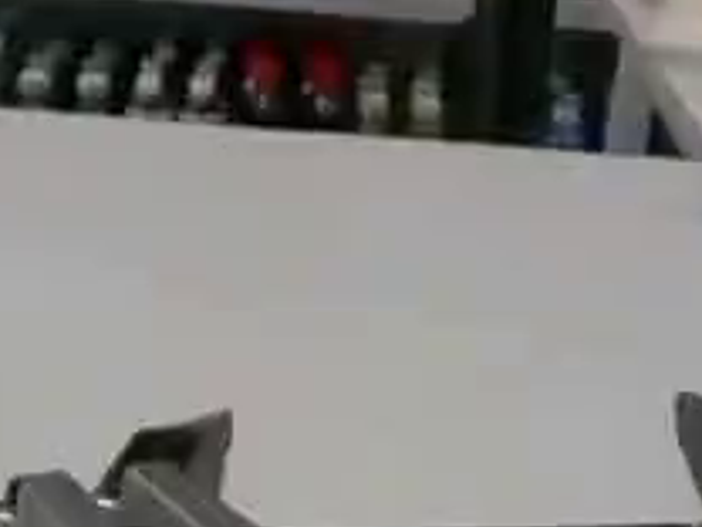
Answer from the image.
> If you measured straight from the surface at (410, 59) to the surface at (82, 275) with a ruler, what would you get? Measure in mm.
1145 mm
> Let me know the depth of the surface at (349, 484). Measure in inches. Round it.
15 in
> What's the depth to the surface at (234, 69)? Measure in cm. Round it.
151 cm
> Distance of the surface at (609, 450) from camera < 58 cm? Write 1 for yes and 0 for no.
1
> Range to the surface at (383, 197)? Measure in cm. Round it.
61 cm
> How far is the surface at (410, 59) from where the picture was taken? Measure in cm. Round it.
160 cm
